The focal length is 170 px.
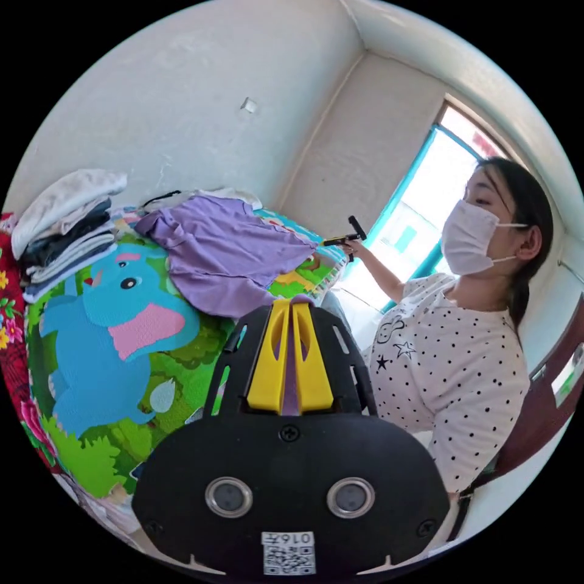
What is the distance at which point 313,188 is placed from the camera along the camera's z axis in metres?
1.727

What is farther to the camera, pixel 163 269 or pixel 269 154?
pixel 269 154

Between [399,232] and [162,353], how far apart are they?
90.52 inches

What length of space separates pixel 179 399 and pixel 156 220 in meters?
0.577

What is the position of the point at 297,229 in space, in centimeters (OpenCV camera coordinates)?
(2.2, -43.2, 103.8)

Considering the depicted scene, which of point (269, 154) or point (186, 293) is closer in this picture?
point (186, 293)

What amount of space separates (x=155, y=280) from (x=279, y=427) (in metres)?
0.503

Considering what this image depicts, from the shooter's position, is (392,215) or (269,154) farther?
(392,215)

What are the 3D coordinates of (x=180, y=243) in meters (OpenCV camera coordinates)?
(-0.388, -0.186, 0.498)

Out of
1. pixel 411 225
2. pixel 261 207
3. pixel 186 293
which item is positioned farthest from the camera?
pixel 411 225

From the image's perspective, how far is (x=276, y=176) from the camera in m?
1.499

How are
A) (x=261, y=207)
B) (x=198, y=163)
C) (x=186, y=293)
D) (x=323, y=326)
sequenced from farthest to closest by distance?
1. (x=261, y=207)
2. (x=198, y=163)
3. (x=186, y=293)
4. (x=323, y=326)

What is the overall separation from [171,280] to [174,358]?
0.762ft

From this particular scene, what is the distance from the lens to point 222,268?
0.482 m

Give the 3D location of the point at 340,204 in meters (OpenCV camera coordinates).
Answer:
(0.524, -1.021, 1.696)

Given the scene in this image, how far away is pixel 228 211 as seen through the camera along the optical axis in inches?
30.85

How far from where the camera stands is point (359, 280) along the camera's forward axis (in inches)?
84.43

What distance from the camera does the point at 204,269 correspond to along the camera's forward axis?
470mm

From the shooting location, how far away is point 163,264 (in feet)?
1.406

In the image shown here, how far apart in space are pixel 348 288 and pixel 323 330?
2.267 meters

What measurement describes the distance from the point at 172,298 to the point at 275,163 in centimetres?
162.2

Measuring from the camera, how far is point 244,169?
3.608 feet

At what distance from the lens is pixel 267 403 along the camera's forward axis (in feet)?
0.197
